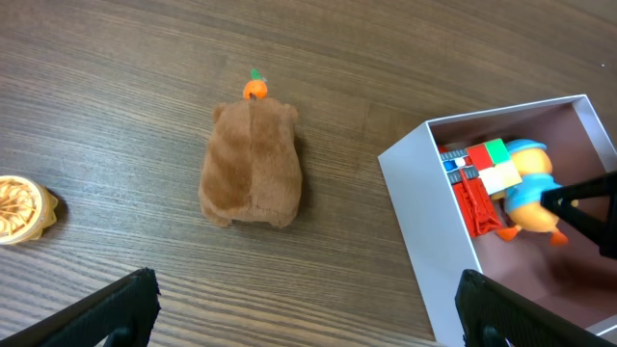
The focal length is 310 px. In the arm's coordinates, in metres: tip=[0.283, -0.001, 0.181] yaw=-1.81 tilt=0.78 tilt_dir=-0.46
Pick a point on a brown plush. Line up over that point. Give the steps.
Brown plush: at (252, 173)
Where the gripper would land: (260, 276)
Gap right in the picture ~ -0.015 m
Gap up in the picture ~ 0.067 m
Picture right, in the arm's axes = (cos(yaw), sin(yaw)) = (cos(-1.81), sin(-1.81)) = (-0.237, -0.972)
Picture up, in the arm's axes = (-sin(yaw), cos(yaw)) = (0.972, -0.237)
Move = gap right * picture right + gap up * picture up = -0.015 * (-0.237, -0.972) + 0.067 * (0.972, -0.237) = (0.069, -0.001) m
Target = tip + move = (0.283, -0.001) + (0.069, -0.001) = (0.352, -0.002) m
Length of the move = sqrt(0.069**2 + (-0.001)**2) = 0.069 m
Lined up before moving (within 0.02 m)? 0.069 >= 0.02, so no
